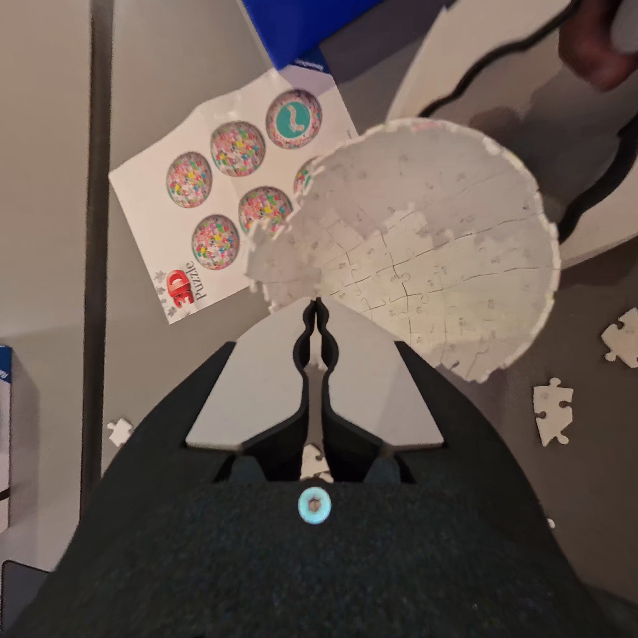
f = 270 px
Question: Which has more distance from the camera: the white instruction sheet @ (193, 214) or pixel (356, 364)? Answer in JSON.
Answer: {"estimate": "white instruction sheet @ (193, 214)"}

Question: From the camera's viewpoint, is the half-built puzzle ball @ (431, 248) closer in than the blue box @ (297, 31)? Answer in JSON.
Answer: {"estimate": true}

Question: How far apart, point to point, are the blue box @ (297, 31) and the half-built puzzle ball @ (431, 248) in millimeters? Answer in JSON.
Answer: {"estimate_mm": 183}

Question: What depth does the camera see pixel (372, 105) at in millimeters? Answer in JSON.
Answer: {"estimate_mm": 201}

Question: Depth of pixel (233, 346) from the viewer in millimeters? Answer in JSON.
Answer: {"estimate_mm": 93}

